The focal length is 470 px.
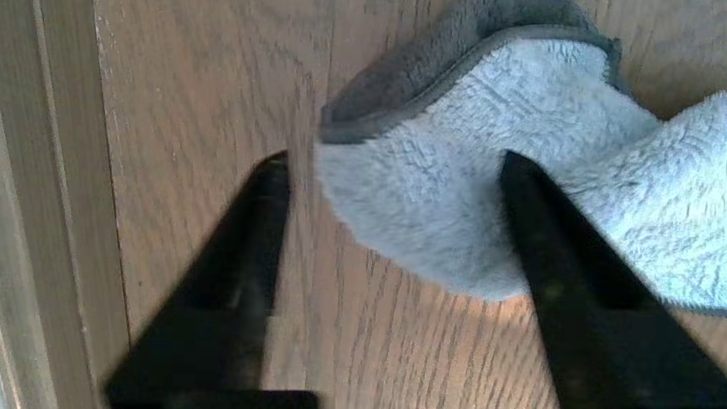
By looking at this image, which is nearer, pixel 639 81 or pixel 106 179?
pixel 639 81

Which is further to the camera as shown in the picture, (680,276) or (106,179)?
(106,179)

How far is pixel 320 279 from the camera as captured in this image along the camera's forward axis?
23.8cm

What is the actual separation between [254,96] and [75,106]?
0.268ft

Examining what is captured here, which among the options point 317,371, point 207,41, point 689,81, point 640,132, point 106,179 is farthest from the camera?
point 317,371

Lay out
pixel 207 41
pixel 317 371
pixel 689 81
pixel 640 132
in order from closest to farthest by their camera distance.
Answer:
pixel 640 132 < pixel 689 81 < pixel 207 41 < pixel 317 371

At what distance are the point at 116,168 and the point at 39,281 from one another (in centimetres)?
6.1

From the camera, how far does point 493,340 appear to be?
0.238 metres

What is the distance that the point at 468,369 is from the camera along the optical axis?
0.814ft

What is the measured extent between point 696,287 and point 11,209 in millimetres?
276

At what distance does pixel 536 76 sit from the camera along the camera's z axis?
158mm

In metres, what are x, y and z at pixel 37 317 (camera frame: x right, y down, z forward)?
(-0.151, 0.052, 0.215)

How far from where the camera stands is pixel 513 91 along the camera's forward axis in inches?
6.19

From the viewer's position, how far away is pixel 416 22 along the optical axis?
18.0 centimetres

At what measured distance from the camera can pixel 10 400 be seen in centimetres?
21.4

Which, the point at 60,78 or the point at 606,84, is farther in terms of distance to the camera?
the point at 60,78

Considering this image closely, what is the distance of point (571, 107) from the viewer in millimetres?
155

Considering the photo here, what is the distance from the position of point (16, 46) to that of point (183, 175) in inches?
3.23

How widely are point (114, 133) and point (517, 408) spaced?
0.249m

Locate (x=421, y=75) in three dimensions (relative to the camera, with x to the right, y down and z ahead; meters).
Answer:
(0.021, -0.047, 0.171)

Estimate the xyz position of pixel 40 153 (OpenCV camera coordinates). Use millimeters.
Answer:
(-138, -22, 197)

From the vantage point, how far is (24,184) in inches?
7.64

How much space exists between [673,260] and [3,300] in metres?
0.270
